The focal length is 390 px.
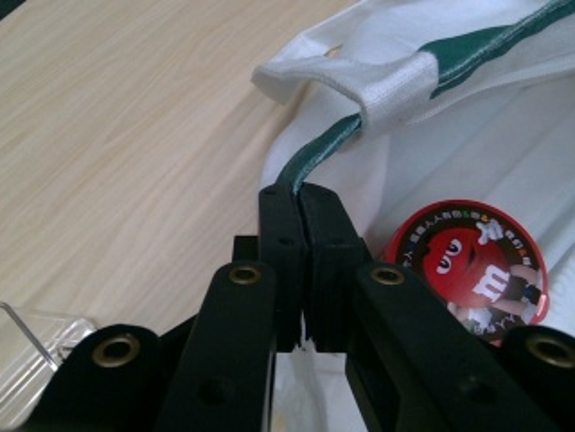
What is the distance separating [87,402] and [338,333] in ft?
0.17

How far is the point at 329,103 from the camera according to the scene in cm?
27.1

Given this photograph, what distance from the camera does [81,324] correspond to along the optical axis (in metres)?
0.24

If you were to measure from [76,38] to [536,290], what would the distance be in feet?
1.19

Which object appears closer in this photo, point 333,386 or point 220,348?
point 220,348

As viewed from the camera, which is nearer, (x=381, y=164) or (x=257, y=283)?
(x=257, y=283)

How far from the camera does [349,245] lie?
0.09 metres

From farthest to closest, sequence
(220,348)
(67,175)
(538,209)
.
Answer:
(67,175), (538,209), (220,348)

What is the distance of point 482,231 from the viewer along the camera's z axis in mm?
171

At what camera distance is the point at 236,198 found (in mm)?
263

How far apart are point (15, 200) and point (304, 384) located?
9.38 inches

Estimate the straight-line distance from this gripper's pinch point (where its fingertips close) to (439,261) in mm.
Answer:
83

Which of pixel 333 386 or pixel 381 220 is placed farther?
pixel 381 220

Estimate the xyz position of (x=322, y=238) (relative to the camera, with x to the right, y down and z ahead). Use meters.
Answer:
(0.008, 0.005, 0.087)

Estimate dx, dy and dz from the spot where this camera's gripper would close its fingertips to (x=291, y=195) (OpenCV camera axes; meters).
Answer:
(-0.003, -0.008, 0.006)

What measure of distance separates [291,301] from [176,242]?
186 millimetres

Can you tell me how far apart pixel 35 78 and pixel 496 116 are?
1.151 ft

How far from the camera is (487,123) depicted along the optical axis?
267mm

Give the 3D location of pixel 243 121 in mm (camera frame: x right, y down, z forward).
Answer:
(-32, -68, 282)

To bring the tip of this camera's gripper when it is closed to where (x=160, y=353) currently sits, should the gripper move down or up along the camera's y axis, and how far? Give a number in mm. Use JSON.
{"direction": "down", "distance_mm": 20}

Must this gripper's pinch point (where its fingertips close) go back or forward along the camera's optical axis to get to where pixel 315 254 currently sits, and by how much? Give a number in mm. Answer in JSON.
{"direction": "back", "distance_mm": 27}

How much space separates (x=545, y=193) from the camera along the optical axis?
0.25m

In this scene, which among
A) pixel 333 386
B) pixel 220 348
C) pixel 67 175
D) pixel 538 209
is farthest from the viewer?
pixel 67 175

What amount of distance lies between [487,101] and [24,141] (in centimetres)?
34.0

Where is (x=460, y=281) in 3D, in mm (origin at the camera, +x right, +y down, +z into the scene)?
(71, 27, 164)

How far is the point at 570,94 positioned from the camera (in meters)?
0.27

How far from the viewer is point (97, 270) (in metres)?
0.25
